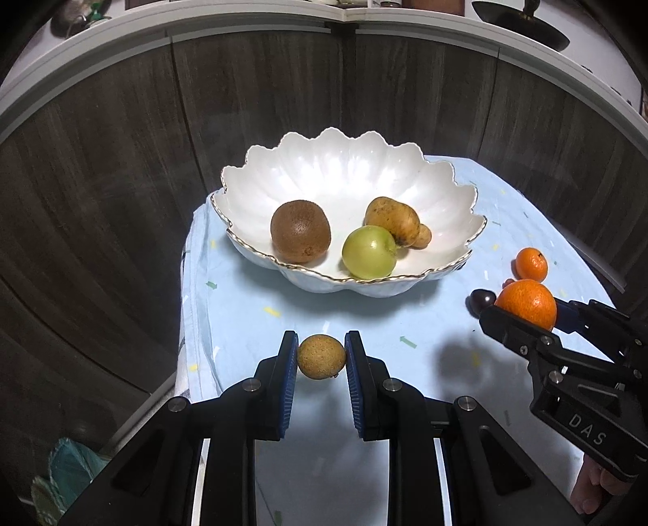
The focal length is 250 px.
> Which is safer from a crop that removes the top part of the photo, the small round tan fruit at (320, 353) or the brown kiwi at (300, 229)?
the small round tan fruit
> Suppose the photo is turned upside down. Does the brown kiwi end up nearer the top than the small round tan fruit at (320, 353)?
no
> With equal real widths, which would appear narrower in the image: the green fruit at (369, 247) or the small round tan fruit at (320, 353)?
the green fruit
